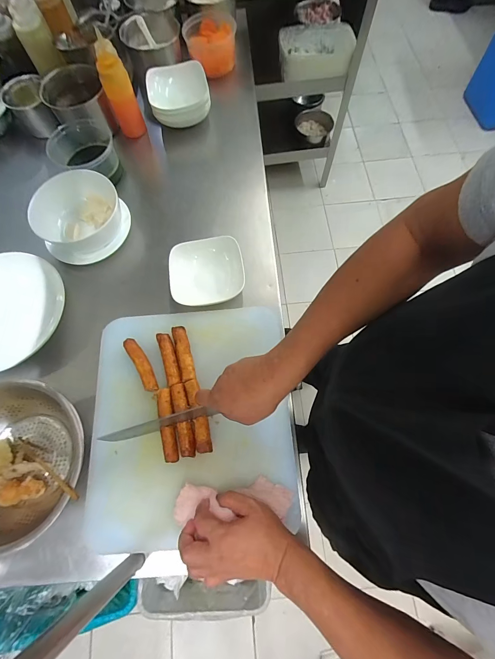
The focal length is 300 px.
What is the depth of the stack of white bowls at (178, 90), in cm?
78.2
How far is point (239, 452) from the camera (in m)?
0.512
